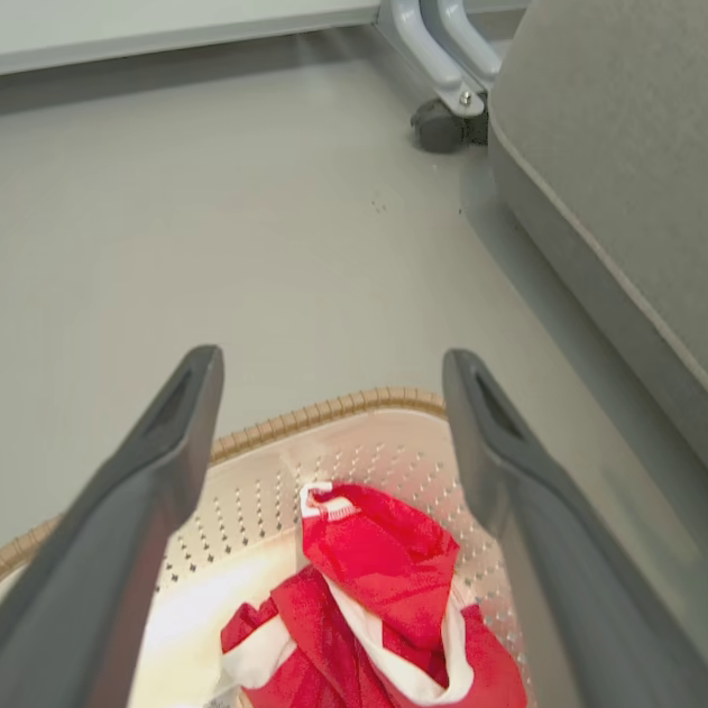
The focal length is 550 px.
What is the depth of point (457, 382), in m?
0.101
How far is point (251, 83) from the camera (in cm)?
66.2
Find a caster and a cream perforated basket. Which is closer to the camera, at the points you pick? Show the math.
Caster: at (437, 125), depth ≈ 61.4 cm
Cream perforated basket: at (367, 439), depth ≈ 32.3 cm
Compare the depths: 32.3 < 61.4
Answer: cream perforated basket
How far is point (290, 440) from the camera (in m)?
0.294
